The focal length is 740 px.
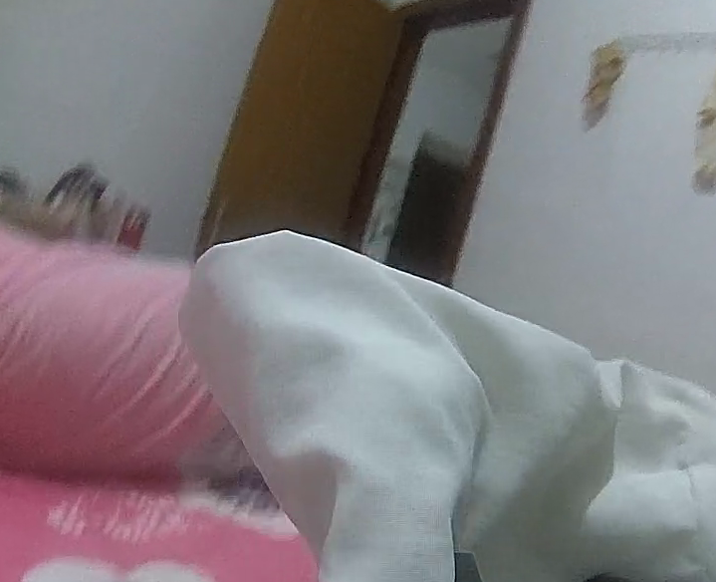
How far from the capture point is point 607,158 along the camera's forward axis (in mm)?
1925

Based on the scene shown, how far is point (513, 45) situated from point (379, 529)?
2461 millimetres

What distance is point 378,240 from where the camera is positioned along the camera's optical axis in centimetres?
307.2

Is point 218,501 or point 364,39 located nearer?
point 218,501

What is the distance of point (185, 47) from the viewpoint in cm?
258.6

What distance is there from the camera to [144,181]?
2.555 metres

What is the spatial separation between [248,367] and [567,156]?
2050 millimetres

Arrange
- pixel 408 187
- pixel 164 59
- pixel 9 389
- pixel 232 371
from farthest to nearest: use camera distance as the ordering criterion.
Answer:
pixel 408 187 > pixel 164 59 > pixel 9 389 > pixel 232 371

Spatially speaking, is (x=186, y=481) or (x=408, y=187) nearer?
(x=186, y=481)

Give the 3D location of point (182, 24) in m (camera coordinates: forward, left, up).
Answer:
(2.571, 0.643, 0.982)

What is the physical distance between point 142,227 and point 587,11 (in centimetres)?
152.0

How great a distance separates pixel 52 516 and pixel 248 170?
6.048 ft

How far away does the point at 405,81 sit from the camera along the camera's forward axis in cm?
301.4

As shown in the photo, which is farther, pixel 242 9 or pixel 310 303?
pixel 242 9

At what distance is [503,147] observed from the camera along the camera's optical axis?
7.531 ft

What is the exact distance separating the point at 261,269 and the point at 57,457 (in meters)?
0.749

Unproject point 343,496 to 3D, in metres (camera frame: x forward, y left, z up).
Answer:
(0.119, 0.003, -0.033)

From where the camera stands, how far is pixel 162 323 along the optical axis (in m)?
0.864

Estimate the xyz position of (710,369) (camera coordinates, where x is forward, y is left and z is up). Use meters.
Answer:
(1.524, -0.778, -0.158)

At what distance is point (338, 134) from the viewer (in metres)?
2.813

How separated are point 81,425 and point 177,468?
0.172 meters

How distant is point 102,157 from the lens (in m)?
2.479

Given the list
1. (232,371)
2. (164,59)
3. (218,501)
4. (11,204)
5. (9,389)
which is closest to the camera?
(232,371)
